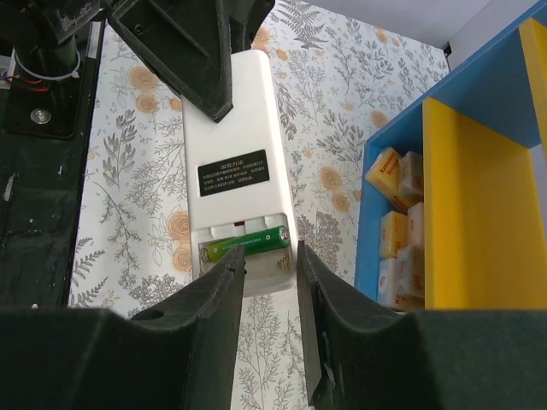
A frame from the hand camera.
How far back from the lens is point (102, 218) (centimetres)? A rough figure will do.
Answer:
~38 centimetres
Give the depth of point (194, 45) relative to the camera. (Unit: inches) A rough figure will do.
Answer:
~7 inches
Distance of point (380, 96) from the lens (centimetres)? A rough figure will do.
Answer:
~64 centimetres
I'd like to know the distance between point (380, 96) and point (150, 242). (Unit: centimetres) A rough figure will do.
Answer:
~50 centimetres
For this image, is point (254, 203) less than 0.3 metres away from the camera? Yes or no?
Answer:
Yes
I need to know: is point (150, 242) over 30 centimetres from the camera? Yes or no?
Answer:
Yes
